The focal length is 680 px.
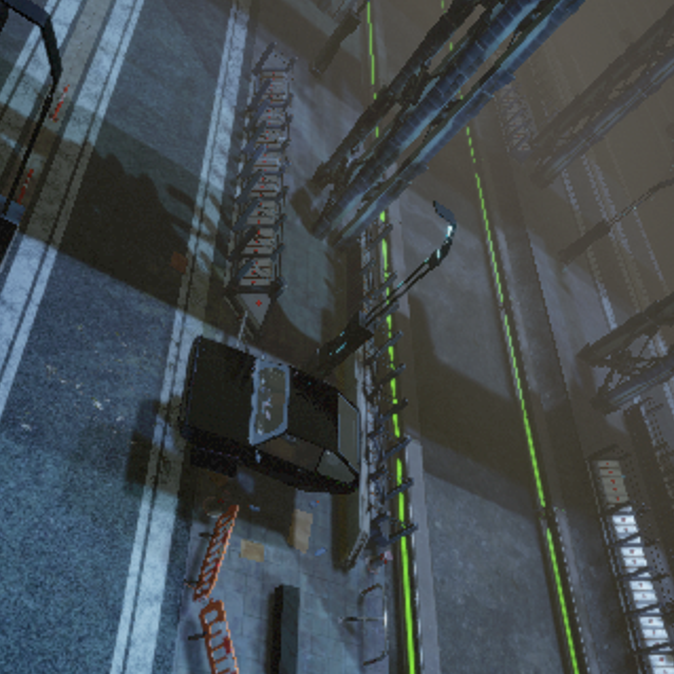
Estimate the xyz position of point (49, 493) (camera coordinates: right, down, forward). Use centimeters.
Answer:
(-503, 273, 1126)

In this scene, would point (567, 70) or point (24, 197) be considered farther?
point (567, 70)

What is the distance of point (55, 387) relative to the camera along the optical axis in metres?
12.6

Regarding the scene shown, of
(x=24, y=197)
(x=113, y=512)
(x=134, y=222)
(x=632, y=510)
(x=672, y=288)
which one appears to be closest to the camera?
(x=113, y=512)

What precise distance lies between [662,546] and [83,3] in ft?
85.5

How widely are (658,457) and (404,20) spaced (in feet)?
93.7

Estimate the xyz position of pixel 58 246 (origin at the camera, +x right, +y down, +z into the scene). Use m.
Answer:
(-6.00, -1.86, 14.77)

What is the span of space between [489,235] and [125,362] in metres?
22.5

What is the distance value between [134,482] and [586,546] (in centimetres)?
1647

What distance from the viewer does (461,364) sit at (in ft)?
82.6

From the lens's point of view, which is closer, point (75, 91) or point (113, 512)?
point (113, 512)

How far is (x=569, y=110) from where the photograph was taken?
125 feet

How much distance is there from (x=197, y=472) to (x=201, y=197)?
850cm

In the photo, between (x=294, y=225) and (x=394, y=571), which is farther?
(x=294, y=225)

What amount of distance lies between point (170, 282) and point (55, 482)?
246 inches

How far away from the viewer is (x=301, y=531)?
14314mm

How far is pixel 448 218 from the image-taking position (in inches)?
546

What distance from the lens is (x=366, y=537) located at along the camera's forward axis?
14346 mm

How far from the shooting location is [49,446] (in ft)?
38.7

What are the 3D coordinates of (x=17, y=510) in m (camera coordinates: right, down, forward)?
(-5.36, 2.90, 10.73)

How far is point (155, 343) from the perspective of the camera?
48.8ft

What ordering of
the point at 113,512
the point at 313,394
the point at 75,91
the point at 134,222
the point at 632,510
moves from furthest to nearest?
the point at 632,510, the point at 75,91, the point at 134,222, the point at 313,394, the point at 113,512

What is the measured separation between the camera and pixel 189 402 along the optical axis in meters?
12.2
